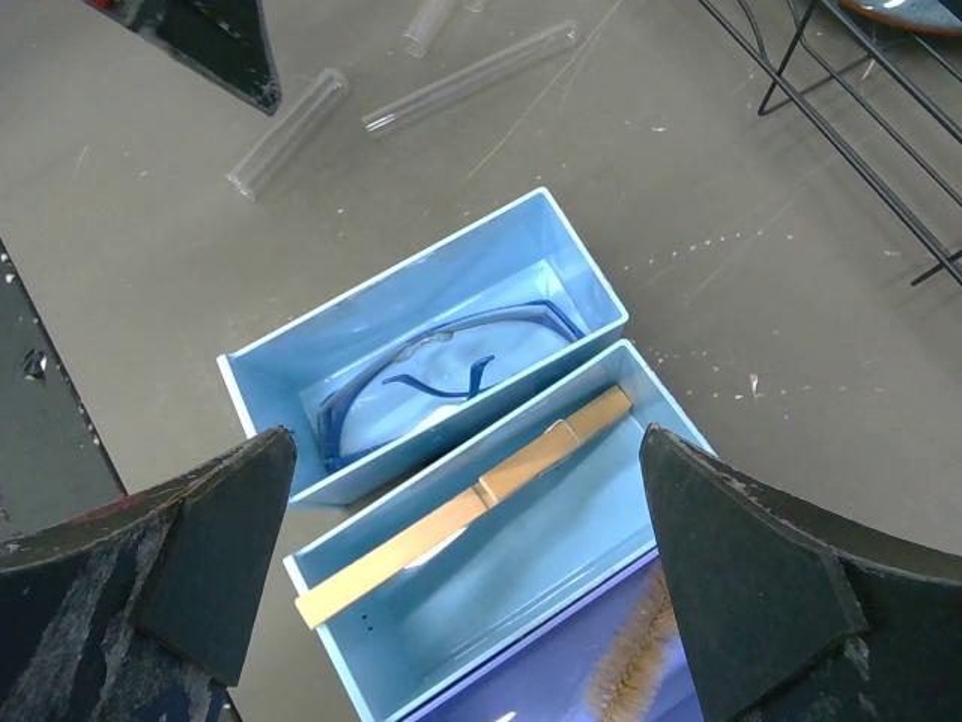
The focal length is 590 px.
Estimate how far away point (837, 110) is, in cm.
33.7
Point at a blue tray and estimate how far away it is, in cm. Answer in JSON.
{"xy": [576, 525], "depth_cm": 29.3}
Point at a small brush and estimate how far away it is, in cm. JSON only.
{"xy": [626, 680], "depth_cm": 23.4}
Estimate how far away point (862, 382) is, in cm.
29.9
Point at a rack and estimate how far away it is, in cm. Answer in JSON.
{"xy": [917, 68], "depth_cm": 33.4}
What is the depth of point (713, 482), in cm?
10.7
